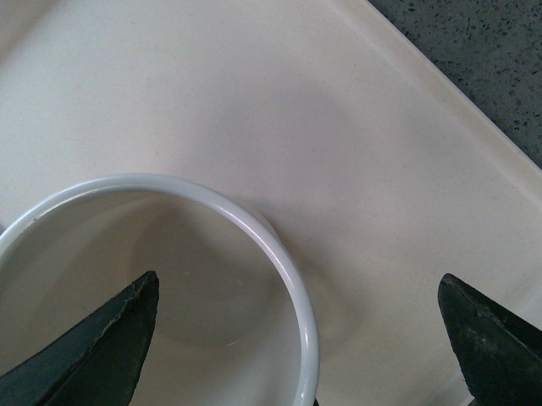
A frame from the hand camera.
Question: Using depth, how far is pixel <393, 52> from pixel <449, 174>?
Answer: 6.8 centimeters.

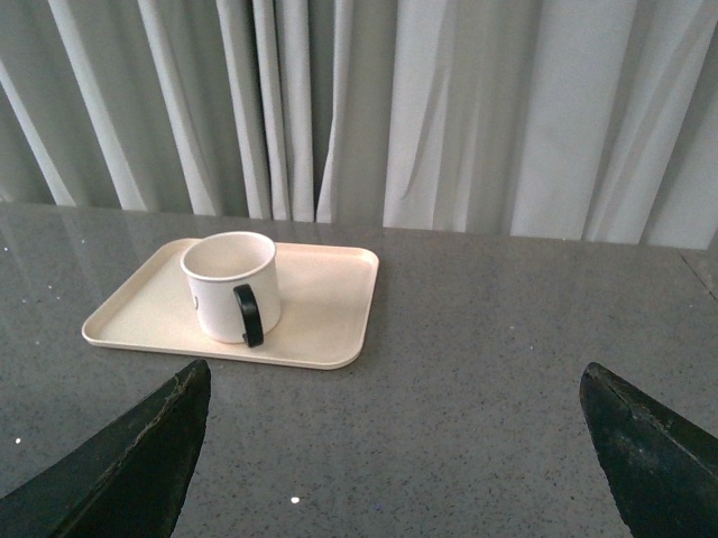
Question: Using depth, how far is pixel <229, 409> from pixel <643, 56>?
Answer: 57.2 centimeters.

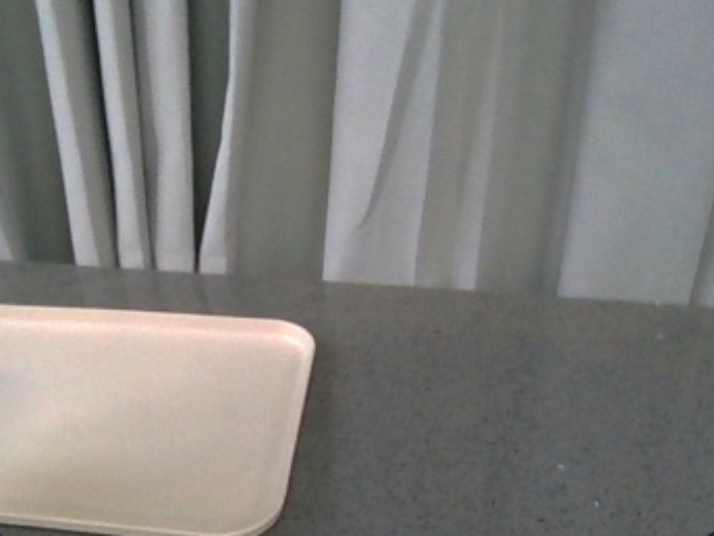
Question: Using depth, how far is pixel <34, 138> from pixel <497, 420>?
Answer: 45.2 centimeters.

